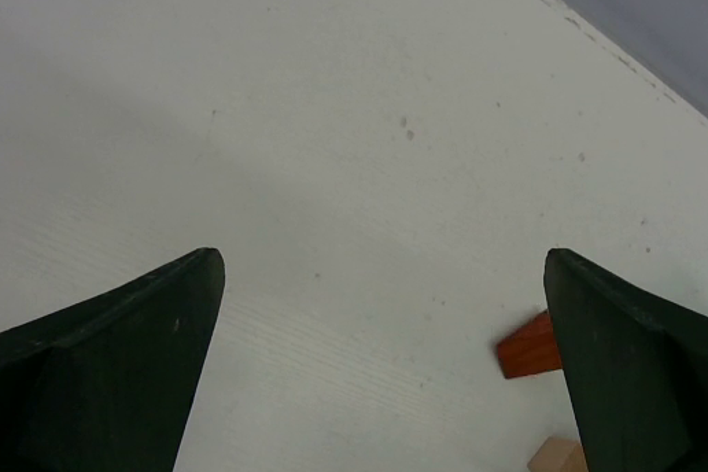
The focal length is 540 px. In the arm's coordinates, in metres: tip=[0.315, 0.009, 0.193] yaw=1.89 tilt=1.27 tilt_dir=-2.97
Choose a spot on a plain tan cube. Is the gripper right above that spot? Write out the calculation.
Plain tan cube: pixel (559, 468)
Going straight down, the gripper lands at: (239, 357)
Gap right in the picture ≈ 0.216 m
Gap up in the picture ≈ -0.065 m
Picture right, in the arm's axes = (cos(yaw), sin(yaw)) = (cos(1.89), sin(1.89)) = (-0.314, 0.949)
Picture up, in the arm's axes = (-sin(yaw), cos(yaw)) = (-0.949, -0.314)
Move = gap right × picture right + gap up × picture up = 0.216 × (-0.314, 0.949) + (-0.065) × (-0.949, -0.314) = (-0.006, 0.225) m
Goal = tip + move = (0.315, 0.009) + (-0.006, 0.225) = (0.309, 0.234) m
Distance to move = √((-0.006)² + 0.225²) = 0.225 m
Lined up (within 0.02 m)? 0.225 ≥ 0.02, so no
